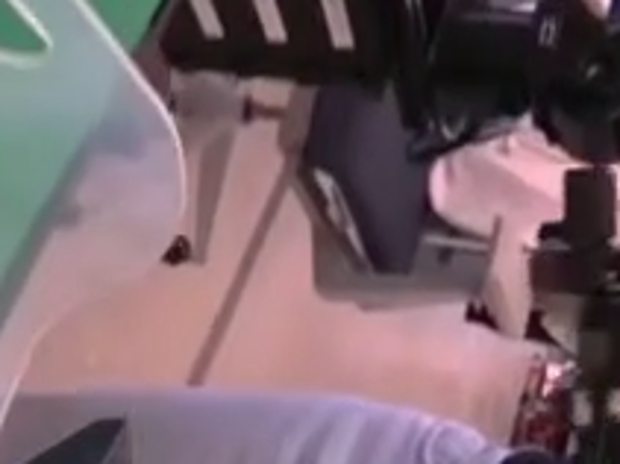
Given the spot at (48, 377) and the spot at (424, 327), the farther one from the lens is the spot at (424, 327).
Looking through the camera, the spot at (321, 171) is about 1.5 metres away.
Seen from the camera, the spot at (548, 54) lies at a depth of 0.6 metres.
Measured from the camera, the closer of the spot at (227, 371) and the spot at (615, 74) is the spot at (615, 74).
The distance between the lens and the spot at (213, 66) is 0.6 metres.
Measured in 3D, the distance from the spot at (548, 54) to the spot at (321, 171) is 0.9 metres.
